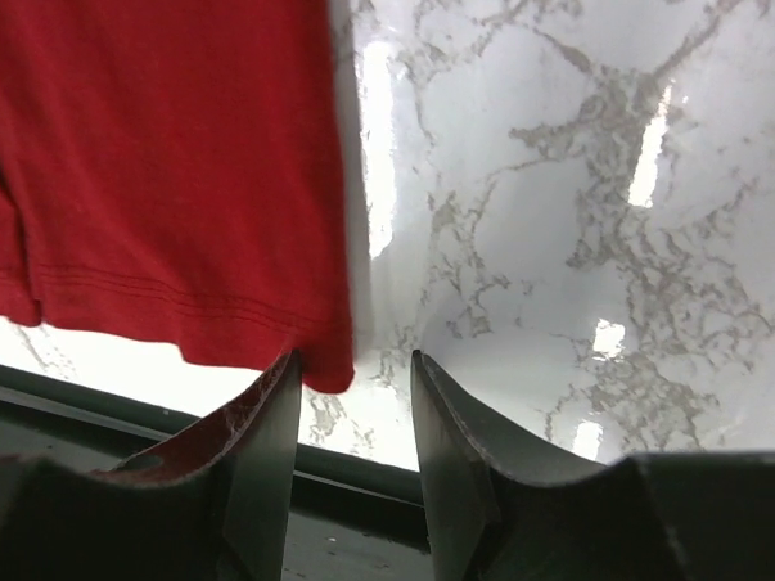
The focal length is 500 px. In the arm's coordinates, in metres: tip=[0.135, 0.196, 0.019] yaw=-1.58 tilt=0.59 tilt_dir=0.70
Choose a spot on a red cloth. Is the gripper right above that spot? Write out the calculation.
Red cloth: pixel (148, 189)
Going straight down, the gripper lands at: (368, 347)
Error right in the image ≈ -0.069 m
Error up in the image ≈ 0.046 m
Image right, in the arm's axes = (cos(yaw), sin(yaw)) = (cos(-1.58), sin(-1.58)) = (-0.009, -1.000)
Image up, in the arm's axes = (-sin(yaw), cos(yaw)) = (1.000, -0.009)
Move = error right × image right + error up × image up = -0.069 × (-0.009, -1.000) + 0.046 × (1.000, -0.009) = (0.047, 0.069) m
Goal = tip + move = (0.135, 0.196) + (0.047, 0.069) = (0.182, 0.265) m
Length of the move = √(0.047² + 0.069²) = 0.083 m
Lined up (within 0.02 m)? 0.083 ≥ 0.02, so no
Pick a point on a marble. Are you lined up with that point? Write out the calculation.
Marble: pixel (559, 145)
Going straight down, the gripper lands at: (368, 347)
Error right in the image ≈ 0.047 m
Error up in the image ≈ 0.064 m
Image right, in the arm's axes = (cos(yaw), sin(yaw)) = (cos(-1.58), sin(-1.58)) = (-0.009, -1.000)
Image up, in the arm's axes = (-sin(yaw), cos(yaw)) = (1.000, -0.009)
Move = error right × image right + error up × image up = 0.047 × (-0.009, -1.000) + 0.064 × (1.000, -0.009) = (0.064, -0.048) m
Goal = tip + move = (0.135, 0.196) + (0.064, -0.048) = (0.199, 0.148) m
Length of the move = √(0.064² + (-0.048)²) = 0.080 m
Lined up (within 0.02 m)? 0.080 ≥ 0.02, so no
